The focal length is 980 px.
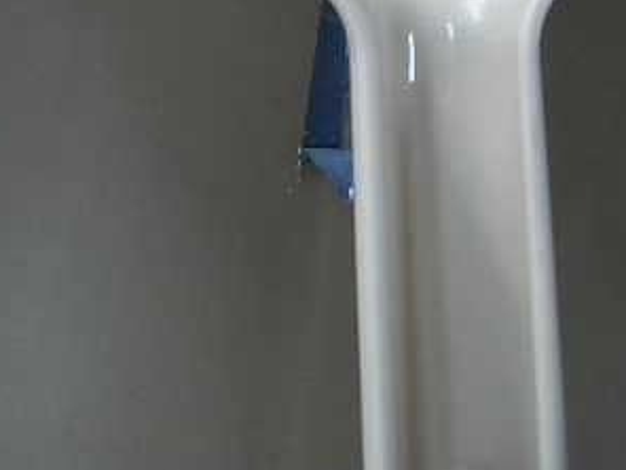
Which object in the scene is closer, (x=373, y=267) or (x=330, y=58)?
(x=373, y=267)

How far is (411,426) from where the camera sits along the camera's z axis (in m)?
0.152

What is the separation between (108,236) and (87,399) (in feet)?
0.146

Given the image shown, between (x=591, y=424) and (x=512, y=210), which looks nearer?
(x=512, y=210)

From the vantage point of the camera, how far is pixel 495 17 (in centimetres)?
15.4

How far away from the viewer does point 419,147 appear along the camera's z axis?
15.5 cm

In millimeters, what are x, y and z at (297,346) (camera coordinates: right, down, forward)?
(-4, 30, 270)

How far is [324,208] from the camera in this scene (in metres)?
0.268

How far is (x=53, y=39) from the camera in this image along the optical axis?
268 millimetres

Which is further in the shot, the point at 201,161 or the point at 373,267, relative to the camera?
the point at 201,161

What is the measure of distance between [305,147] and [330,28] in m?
0.033

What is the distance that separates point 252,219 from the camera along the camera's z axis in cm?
26.9

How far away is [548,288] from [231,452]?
0.147m

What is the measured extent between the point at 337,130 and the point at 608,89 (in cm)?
7.5

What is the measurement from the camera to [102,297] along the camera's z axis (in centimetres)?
27.2

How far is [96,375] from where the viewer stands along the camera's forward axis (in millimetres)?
273

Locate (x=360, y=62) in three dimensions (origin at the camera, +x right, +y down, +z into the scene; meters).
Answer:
(0.007, -0.027, 0.151)

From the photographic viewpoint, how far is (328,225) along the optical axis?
10.55 inches

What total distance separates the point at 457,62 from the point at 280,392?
0.140 m

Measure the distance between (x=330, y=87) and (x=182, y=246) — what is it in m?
0.059

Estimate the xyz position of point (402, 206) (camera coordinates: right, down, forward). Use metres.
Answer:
(0.014, -0.005, 0.154)
